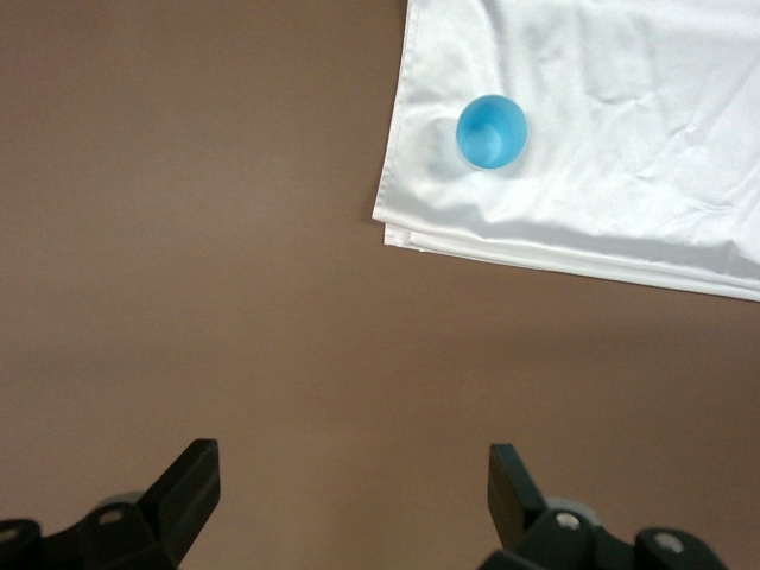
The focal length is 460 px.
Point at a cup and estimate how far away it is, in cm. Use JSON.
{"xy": [493, 132], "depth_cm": 53.0}
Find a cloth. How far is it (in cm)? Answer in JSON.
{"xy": [593, 154], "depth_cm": 55.3}
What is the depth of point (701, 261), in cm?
56.0
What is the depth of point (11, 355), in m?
0.627
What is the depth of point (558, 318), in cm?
58.2
